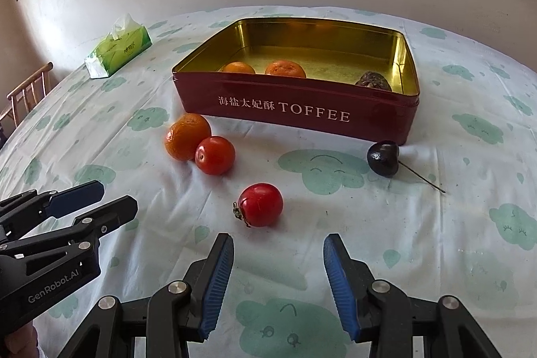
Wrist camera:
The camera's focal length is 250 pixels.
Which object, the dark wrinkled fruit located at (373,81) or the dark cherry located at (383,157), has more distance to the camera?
The dark wrinkled fruit.

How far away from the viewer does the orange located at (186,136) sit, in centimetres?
18.5 centimetres.

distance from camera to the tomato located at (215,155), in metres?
0.177 metres.

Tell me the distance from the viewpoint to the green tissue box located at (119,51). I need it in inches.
14.7 inches.

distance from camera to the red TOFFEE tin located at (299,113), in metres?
0.208 metres.

